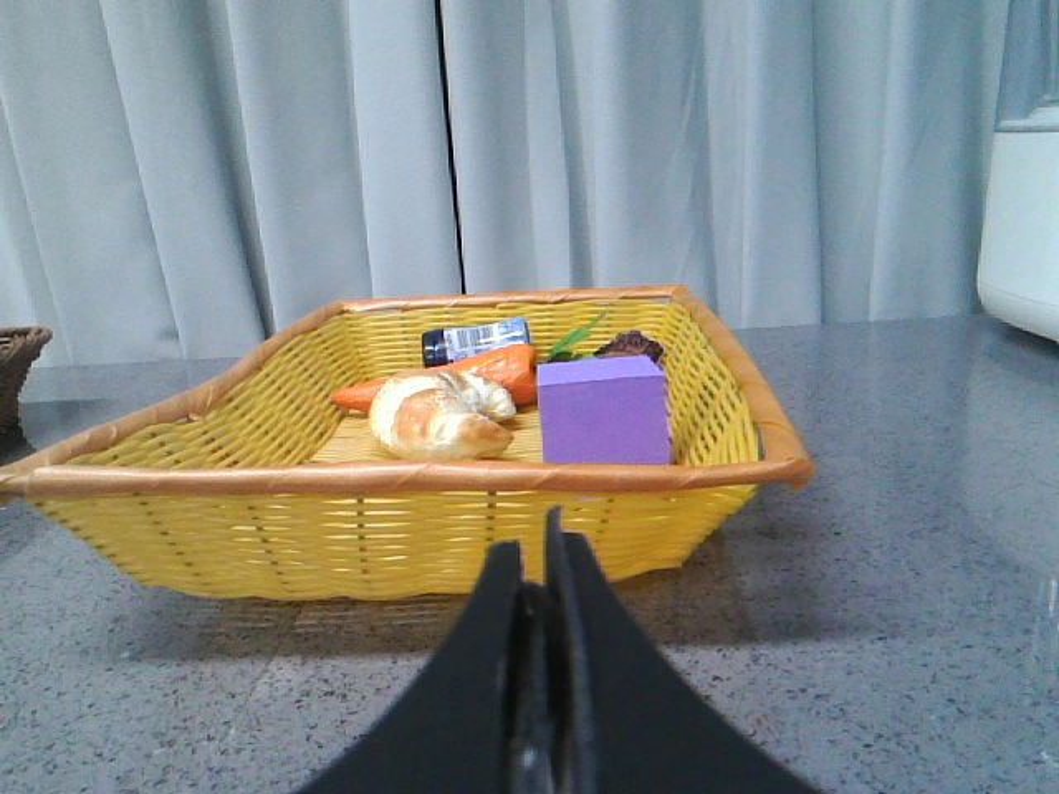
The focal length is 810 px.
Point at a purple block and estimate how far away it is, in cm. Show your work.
Position in the image: (604, 412)
Edges: (540, 409), (667, 409)
Size in the image = 667 - 540 = 127 px
Actual size ≈ 5.9 cm
Distance from the camera = focal length * actual size / size in the image = 810 * 5.9 / 127 = 37.6 cm
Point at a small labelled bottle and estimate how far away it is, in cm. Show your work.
Position in the image: (447, 346)
Edges: (423, 349), (529, 333)
Size in the image = sqrt((529 - 423)^2 + (349 - 333)^2) = 107 px
Actual size ≈ 7.7 cm
Distance from the camera = focal length * actual size / size in the image = 810 * 7.7 / 107 = 58.3 cm
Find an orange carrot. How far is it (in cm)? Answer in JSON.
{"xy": [508, 364], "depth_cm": 54.2}
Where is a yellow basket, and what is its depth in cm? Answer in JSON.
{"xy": [240, 487], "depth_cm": 27.5}
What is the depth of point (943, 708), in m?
0.262
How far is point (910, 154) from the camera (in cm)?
72.1
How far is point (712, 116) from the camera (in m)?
0.737
